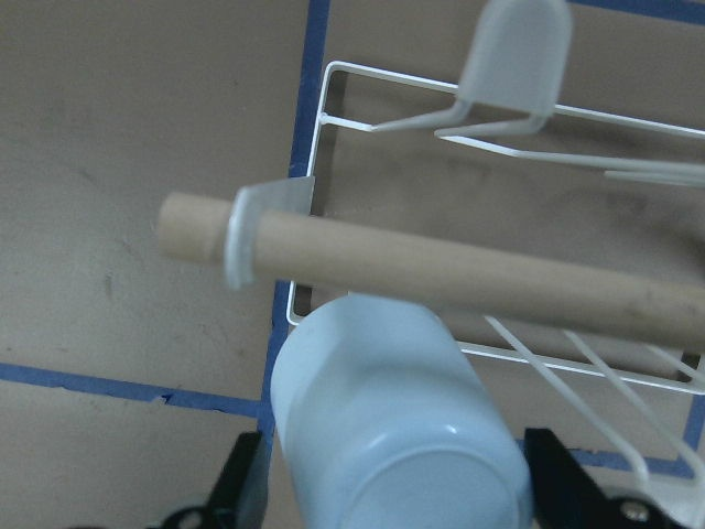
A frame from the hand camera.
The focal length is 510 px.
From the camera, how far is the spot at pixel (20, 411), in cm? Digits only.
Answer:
28.7
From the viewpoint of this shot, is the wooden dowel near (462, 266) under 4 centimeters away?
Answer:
No
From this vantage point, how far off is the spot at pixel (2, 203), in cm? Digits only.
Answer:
26.7
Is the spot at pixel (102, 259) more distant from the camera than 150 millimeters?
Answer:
Yes
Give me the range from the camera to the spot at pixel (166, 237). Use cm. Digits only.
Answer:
9.4
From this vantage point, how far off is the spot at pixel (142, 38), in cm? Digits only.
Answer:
25.3
